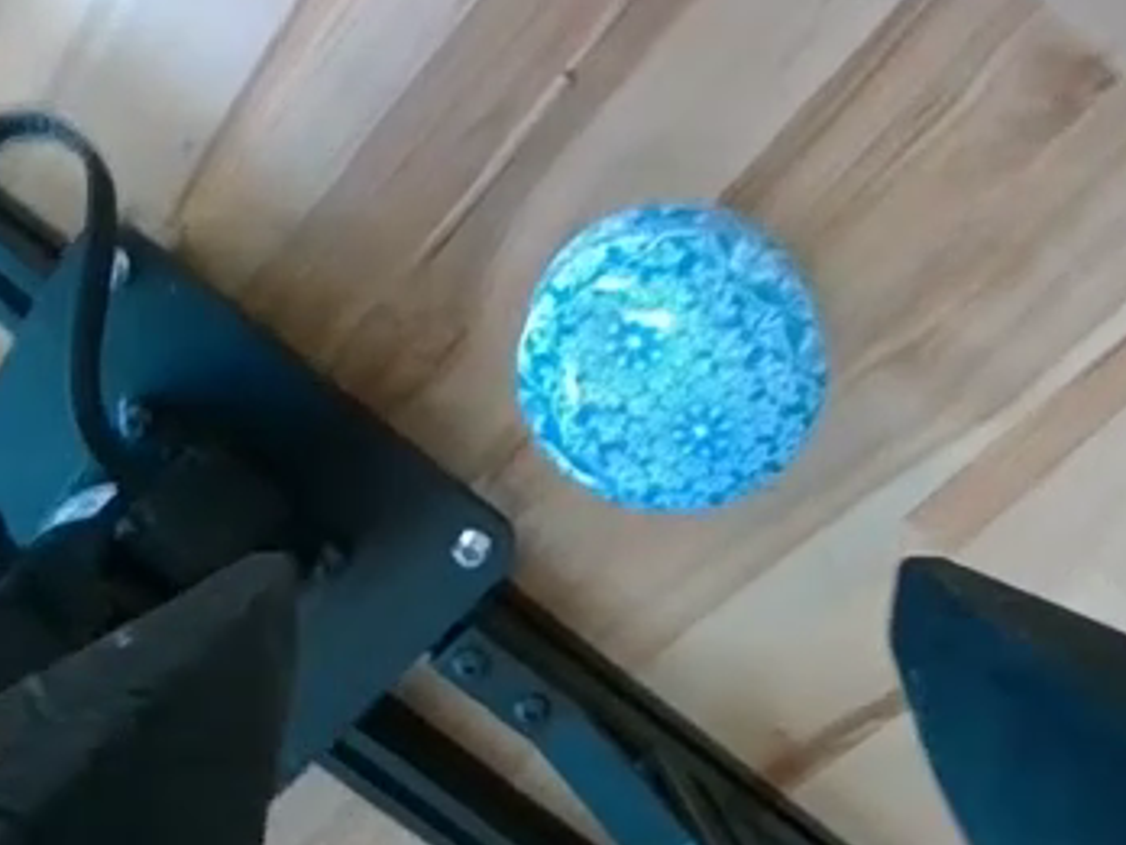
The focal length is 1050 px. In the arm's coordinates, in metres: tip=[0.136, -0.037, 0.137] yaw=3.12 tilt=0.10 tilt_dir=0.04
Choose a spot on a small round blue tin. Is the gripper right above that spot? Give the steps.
Small round blue tin: at (671, 357)
Going straight down, the gripper lands at: (603, 337)
Error right in the image ≈ 0.014 m
Error up in the image ≈ -0.003 m
Image right, in the arm's axes = (cos(yaw), sin(yaw)) = (cos(3.12), sin(3.12)) = (-1.000, 0.022)
Image up, in the arm's axes = (-sin(yaw), cos(yaw)) = (-0.022, -1.000)
Move = error right × image right + error up × image up = 0.014 × (-1.000, 0.022) + (-0.003) × (-0.022, -1.000) = (-0.014, 0.003) m
New position = tip + move = (0.136, -0.037) + (-0.014, 0.003) = (0.122, -0.034) m
Length of the move = √((-0.014)² + 0.003²) = 0.014 m
Lined up (within 0.02 m)? 0.014 < 0.02, so yes
